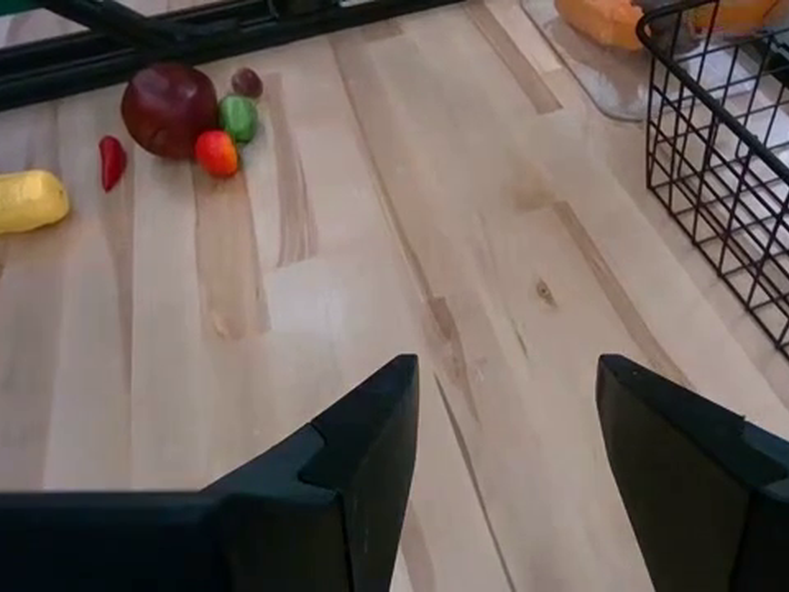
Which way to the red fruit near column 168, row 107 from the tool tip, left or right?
left
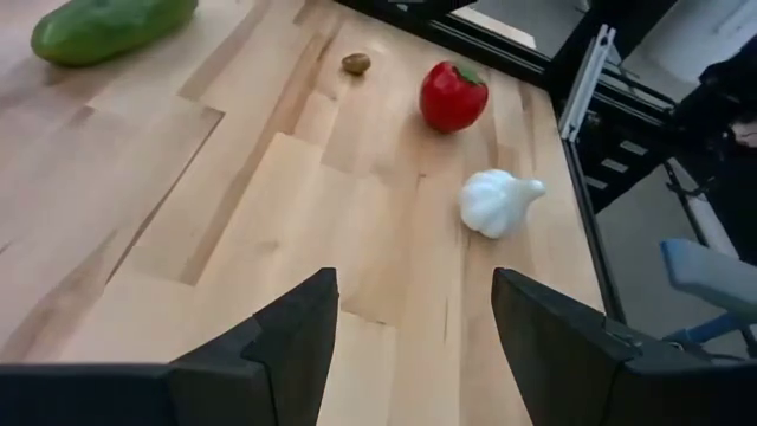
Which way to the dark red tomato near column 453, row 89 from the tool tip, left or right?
right
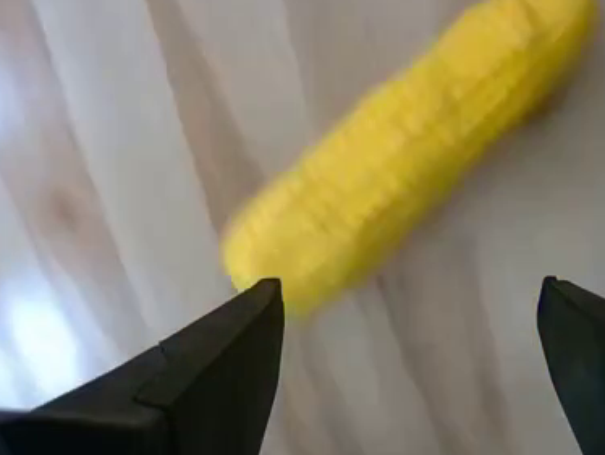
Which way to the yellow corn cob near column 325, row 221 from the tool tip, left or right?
left
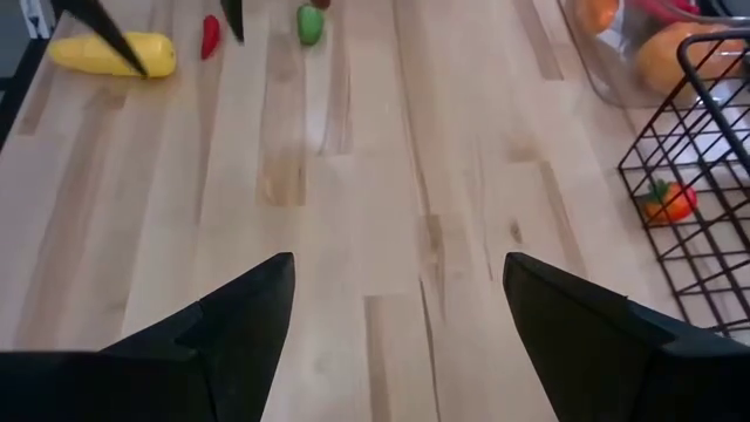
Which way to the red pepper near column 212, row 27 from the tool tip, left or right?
left
